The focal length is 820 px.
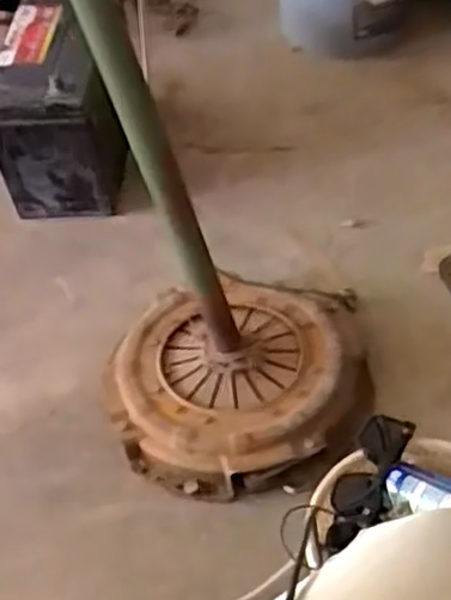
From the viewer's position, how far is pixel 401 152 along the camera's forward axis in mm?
1493

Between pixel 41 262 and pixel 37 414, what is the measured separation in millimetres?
315

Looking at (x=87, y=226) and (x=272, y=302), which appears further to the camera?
(x=87, y=226)

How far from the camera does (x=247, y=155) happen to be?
1.504 metres

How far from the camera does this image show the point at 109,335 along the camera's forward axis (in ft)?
4.065

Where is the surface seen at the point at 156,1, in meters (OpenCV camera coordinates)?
(-0.142, -0.632, 1.897)

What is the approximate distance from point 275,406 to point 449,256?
0.439 m

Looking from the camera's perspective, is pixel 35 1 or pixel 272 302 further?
pixel 35 1

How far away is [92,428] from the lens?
3.622 feet

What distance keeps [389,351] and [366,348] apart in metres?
0.035

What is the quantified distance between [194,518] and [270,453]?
0.125 meters

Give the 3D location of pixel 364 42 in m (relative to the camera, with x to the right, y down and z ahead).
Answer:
(0.277, -0.502, 1.680)

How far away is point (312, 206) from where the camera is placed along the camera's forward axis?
4.589 ft

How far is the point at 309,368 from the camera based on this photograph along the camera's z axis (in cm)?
105.7

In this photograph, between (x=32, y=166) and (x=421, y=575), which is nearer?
(x=421, y=575)

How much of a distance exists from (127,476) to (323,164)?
701 mm

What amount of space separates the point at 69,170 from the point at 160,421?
539 mm

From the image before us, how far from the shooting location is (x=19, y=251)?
1.411 meters

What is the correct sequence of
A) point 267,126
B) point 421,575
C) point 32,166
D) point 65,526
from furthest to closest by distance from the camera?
point 267,126 → point 32,166 → point 65,526 → point 421,575

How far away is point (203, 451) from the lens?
1.023 metres

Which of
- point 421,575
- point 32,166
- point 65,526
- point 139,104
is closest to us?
point 421,575

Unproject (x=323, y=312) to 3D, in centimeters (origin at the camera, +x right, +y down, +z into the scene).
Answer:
(13.7, 1.8, 114.5)

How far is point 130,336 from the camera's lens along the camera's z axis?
1.161m
